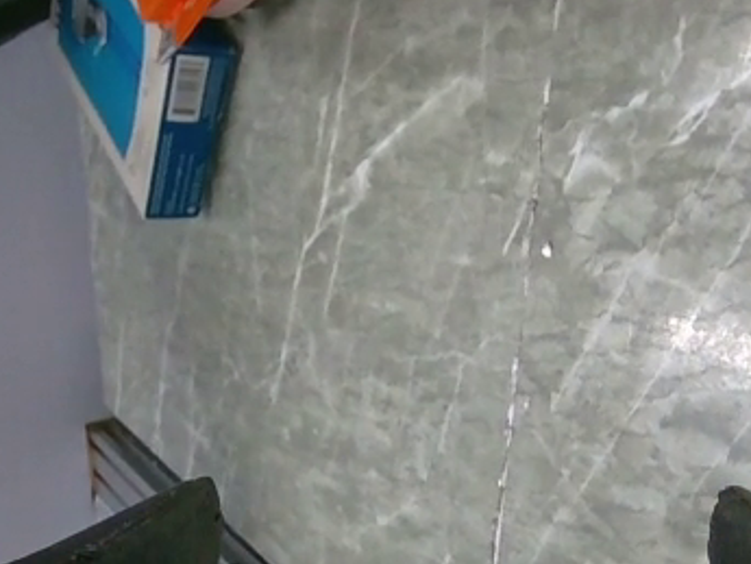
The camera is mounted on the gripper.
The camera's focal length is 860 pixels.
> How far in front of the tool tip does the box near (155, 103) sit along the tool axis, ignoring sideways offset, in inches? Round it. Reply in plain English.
Counting only the direction the gripper points, the box near (155, 103) is ahead of the jaw tips by 13 in.
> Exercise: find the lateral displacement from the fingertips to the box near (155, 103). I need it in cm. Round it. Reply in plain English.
I need to move sideways to line up with the box near (155, 103), and the move is 18 cm left.
